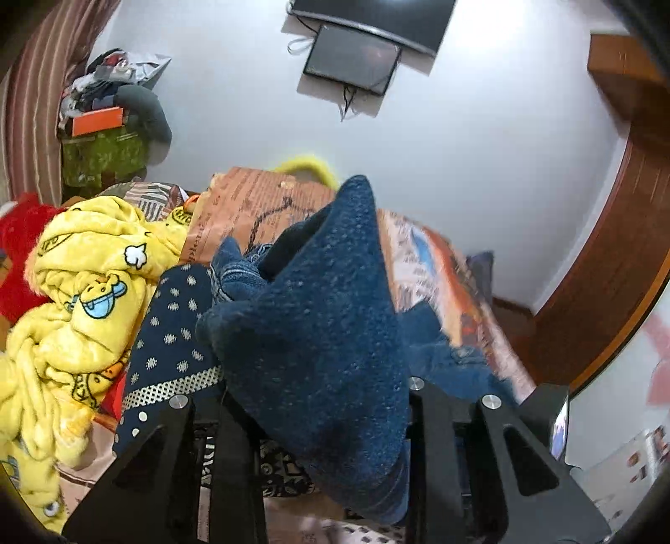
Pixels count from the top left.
The 3D distance between the spot at pixel (355, 162) and the spot at pixel (417, 384) comes to 131.0 cm.
The spot at pixel (417, 384) has a depth from the camera of 8.0 cm.
Along the camera's viewing axis, the spot at pixel (502, 303) is 176.0 cm out.
